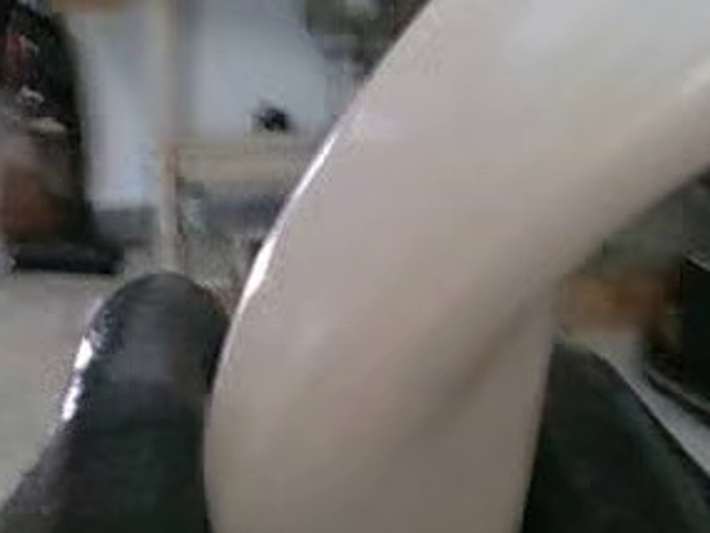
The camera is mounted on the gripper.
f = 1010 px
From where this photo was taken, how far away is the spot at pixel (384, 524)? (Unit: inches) 2.4 in
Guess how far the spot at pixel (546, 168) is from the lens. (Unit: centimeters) 7.6 cm
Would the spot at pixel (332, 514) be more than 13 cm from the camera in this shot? no
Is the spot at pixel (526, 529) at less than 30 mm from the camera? no
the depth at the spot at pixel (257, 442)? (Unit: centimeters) 6.1 cm
